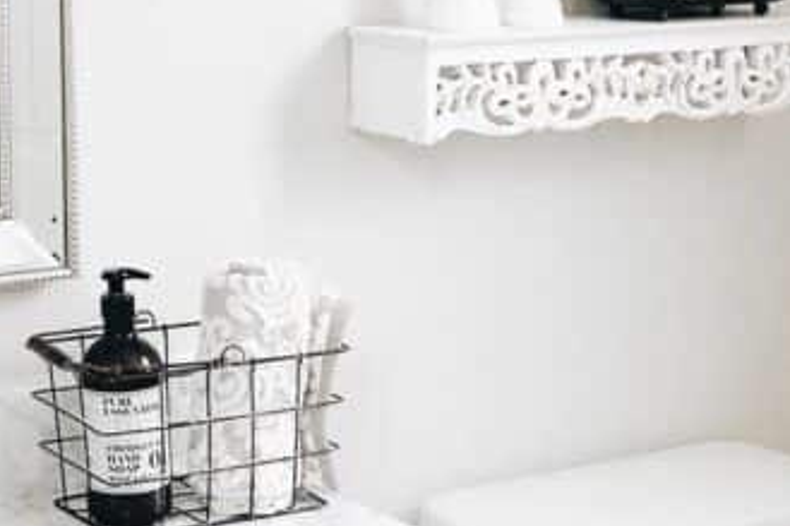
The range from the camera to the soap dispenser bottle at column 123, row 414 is 9ft.
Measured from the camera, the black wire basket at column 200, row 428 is 9ft away.
